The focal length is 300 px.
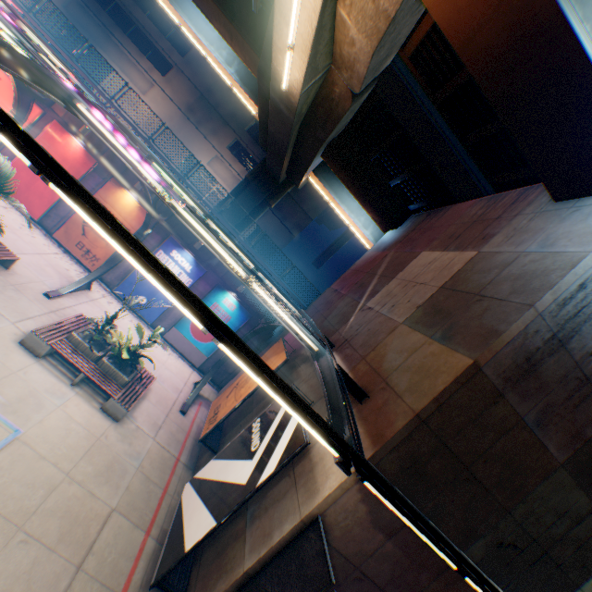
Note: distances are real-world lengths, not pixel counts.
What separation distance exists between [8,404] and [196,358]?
9472mm

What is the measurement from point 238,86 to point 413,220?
14751 millimetres

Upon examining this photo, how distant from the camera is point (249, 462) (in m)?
6.91

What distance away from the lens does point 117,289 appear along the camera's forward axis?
15922mm

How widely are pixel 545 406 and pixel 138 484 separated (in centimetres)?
1076

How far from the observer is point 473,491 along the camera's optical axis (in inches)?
239

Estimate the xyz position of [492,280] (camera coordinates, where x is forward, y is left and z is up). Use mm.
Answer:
(7027, -4667, 362)

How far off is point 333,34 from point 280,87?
3361mm

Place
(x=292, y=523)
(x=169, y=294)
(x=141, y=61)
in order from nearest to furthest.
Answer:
(x=169, y=294)
(x=292, y=523)
(x=141, y=61)

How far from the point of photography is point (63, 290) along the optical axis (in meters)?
12.6

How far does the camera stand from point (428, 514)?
6.03m

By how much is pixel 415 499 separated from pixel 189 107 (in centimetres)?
4041

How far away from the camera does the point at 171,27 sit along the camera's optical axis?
33.2 m

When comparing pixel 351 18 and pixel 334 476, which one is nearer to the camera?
pixel 334 476

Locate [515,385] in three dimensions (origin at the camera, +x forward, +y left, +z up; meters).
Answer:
(5.81, -4.31, -1.75)

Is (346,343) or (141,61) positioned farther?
(141,61)

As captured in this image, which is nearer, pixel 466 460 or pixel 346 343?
pixel 466 460

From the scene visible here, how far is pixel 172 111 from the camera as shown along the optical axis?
33.6 metres

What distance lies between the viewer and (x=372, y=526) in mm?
5914

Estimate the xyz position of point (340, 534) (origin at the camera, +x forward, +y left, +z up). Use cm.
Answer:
(586, -89, -471)

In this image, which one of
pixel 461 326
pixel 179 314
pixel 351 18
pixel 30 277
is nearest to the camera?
pixel 461 326

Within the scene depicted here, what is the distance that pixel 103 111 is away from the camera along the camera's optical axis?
625cm

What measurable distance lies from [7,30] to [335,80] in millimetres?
9460
